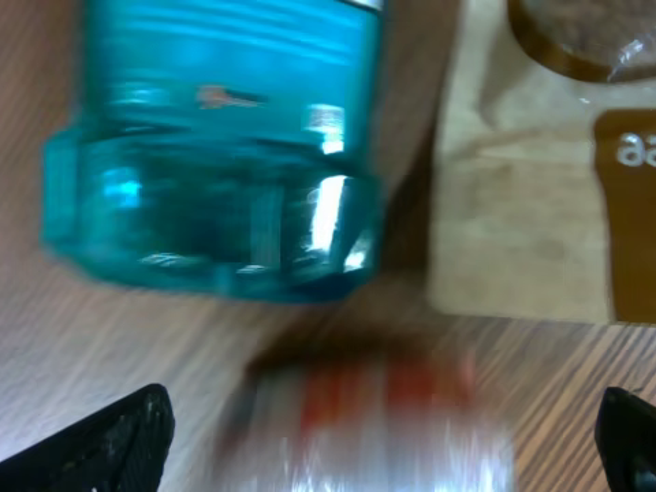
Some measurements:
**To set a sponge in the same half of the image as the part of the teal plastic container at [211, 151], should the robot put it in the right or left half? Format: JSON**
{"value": "left"}

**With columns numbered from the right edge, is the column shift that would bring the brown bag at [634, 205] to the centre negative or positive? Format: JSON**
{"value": "positive"}

